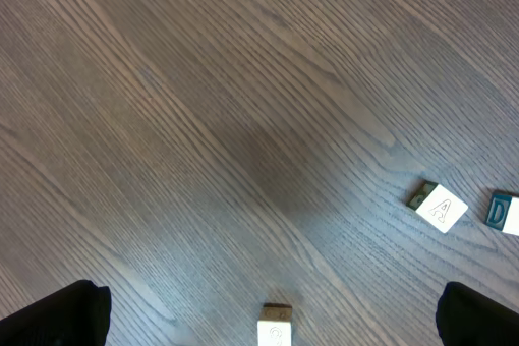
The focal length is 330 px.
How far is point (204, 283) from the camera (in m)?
0.342
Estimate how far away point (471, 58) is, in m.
0.288
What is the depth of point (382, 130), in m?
0.304
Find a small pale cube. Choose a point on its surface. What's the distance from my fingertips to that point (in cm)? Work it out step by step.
Where the fingertips would meet: at (257, 301), depth ≈ 9.5 cm
Small pale cube: at (274, 324), depth ≈ 30.3 cm
Forward = object depth - fingertip depth = 30.3 - 9.5 = 20.8 cm
Right of the fingertips ≈ 1.4 cm
Down from the fingertips ≈ 9.4 cm
Straight-line distance = √(forward² + right² + down²) = √(20.8² + 1.4² + 9.4²) = 22.9 cm
